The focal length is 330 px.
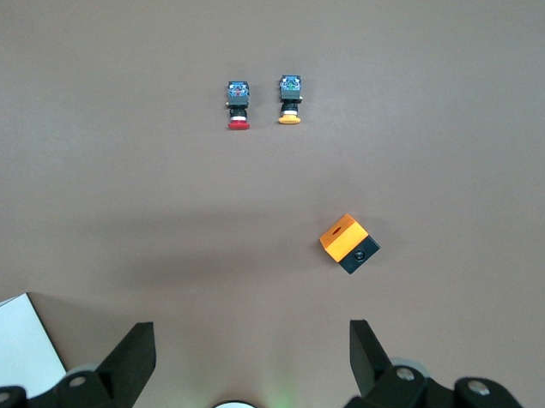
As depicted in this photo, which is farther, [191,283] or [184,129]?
[191,283]

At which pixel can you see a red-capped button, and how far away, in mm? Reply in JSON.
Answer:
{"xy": [239, 105], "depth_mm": 578}

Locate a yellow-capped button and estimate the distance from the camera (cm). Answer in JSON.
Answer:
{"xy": [289, 99], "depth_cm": 57.8}

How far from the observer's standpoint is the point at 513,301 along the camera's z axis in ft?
2.145

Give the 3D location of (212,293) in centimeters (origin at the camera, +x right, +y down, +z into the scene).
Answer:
(-11.9, 17.8, 65.7)

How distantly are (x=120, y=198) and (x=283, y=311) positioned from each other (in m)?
0.385

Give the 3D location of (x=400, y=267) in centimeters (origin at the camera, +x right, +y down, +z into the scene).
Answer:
(25.0, 12.5, 64.5)

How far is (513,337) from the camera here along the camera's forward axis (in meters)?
0.666

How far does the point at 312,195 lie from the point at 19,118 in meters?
0.558

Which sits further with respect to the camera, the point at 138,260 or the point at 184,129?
the point at 138,260

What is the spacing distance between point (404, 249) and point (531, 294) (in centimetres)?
27.7

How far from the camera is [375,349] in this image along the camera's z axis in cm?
12.1

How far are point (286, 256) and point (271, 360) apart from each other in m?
0.226

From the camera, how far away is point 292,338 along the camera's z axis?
0.672m

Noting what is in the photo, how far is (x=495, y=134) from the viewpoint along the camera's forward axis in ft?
1.981

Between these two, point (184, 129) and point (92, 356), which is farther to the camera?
point (92, 356)

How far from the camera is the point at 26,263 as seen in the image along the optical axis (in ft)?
2.126

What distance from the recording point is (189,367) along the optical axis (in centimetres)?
68.3

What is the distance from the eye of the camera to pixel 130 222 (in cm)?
63.5
